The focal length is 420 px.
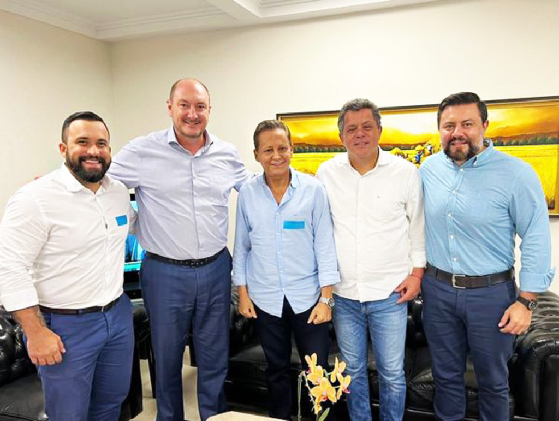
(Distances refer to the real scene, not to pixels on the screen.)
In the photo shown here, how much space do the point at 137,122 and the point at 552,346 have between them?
3.80 m

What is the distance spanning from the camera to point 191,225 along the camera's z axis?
204 cm

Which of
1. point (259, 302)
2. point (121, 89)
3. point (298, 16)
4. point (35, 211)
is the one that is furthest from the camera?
point (121, 89)

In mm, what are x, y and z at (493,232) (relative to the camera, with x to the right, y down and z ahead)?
(912, 93, 1794)

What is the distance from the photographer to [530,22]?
9.72ft

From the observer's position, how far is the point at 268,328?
2037mm

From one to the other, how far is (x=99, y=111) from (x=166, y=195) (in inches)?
98.4

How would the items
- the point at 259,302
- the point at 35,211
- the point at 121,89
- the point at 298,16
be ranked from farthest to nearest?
1. the point at 121,89
2. the point at 298,16
3. the point at 259,302
4. the point at 35,211

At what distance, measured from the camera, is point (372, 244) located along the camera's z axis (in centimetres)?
190

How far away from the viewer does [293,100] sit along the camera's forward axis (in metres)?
3.65

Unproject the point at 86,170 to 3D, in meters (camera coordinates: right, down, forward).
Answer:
(-0.79, -0.16, 1.73)

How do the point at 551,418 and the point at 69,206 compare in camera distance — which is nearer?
the point at 69,206

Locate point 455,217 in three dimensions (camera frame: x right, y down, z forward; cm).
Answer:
(77, 3, 183)

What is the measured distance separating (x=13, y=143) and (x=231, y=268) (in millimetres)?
2210

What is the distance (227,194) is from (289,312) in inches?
27.0

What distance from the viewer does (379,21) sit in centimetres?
331

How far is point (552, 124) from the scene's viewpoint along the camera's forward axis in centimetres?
298

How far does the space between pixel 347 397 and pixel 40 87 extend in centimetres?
327

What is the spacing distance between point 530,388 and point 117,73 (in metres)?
4.19

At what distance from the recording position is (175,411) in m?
2.13

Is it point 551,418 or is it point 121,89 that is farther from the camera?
point 121,89

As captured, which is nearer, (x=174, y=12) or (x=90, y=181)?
(x=90, y=181)

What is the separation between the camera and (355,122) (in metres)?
1.89
